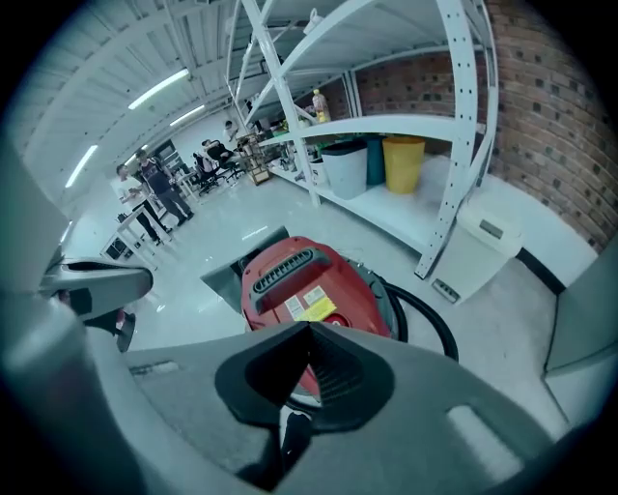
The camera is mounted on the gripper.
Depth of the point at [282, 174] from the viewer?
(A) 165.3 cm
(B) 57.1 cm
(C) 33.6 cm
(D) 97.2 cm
(A) 165.3 cm
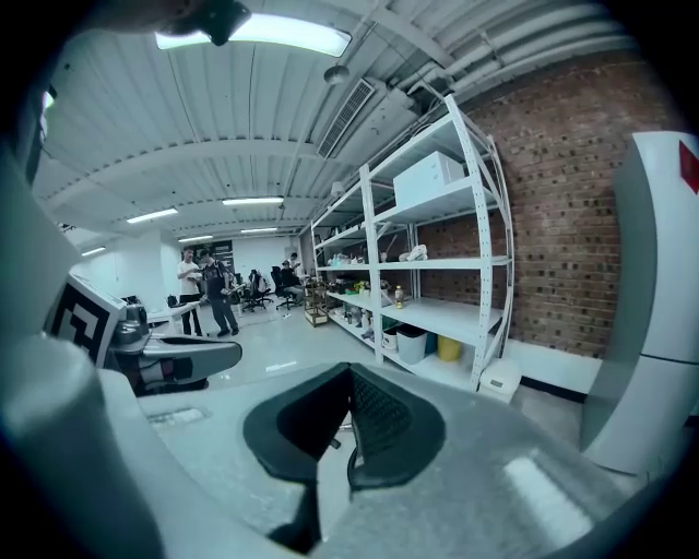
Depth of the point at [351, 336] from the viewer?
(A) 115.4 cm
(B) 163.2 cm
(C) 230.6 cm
(C) 230.6 cm
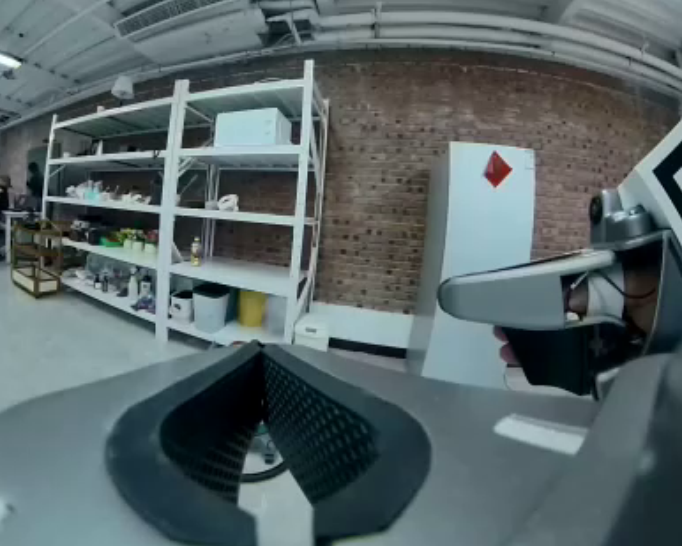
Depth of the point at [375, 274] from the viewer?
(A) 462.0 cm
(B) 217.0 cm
(B) 217.0 cm
